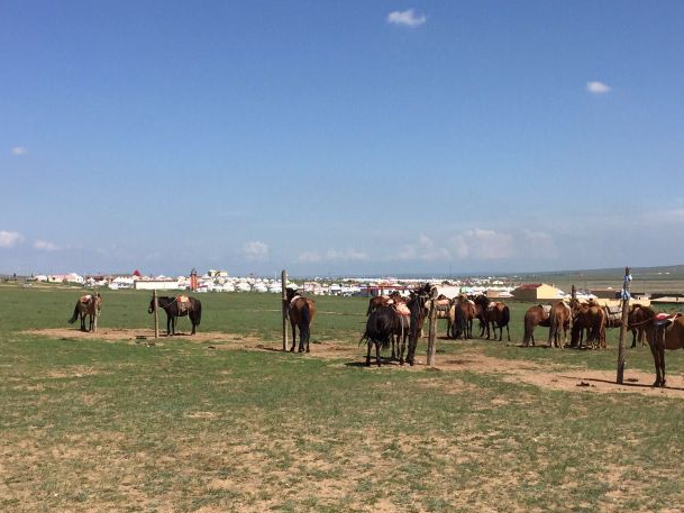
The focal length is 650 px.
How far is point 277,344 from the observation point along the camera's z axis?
2526 centimetres

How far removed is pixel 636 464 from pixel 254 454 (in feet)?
17.6

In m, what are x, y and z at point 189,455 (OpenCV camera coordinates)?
(-2.17, 2.83, 9.28)

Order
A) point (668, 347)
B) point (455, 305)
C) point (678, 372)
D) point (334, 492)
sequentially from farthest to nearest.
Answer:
point (455, 305) → point (678, 372) → point (668, 347) → point (334, 492)

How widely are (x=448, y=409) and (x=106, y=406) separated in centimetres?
657

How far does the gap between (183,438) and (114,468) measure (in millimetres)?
1684

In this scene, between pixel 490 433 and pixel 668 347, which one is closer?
pixel 490 433

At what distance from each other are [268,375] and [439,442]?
24.9 feet

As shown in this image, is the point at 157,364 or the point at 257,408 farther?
the point at 157,364

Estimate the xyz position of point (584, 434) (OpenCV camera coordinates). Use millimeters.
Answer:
(4005, 2952, 10585)

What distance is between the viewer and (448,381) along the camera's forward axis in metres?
16.4

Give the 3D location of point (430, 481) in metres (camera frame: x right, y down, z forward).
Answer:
(1.13, 2.85, 8.19)

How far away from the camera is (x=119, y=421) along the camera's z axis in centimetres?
1128

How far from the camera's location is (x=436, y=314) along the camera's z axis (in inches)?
790

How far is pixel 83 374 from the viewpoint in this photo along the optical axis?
16.6m

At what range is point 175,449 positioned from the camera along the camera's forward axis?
9.56 m

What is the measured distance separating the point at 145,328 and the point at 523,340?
58.9 feet

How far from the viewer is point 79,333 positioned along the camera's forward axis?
2839 centimetres

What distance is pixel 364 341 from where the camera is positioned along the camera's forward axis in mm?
27209

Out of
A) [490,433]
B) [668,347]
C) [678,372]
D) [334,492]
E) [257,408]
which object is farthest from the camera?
[678,372]

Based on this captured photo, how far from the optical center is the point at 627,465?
8875mm

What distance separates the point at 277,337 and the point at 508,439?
19.0 meters

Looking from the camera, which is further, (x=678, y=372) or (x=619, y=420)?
(x=678, y=372)
